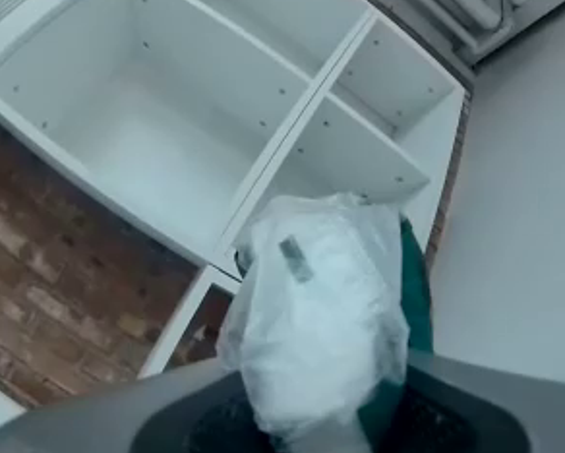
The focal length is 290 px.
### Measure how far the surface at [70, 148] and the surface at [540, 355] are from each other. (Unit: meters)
Somewhere around 1.006 m.

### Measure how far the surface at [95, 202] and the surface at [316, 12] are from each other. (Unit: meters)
Somewhere around 0.663 m.

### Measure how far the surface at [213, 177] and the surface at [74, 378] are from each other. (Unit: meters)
Somewhere around 0.501 m.

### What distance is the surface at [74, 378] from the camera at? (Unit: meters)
It's 0.501 m away.

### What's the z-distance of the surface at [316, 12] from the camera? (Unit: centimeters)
59.1 cm, roughly.

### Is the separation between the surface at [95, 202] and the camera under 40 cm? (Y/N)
N.

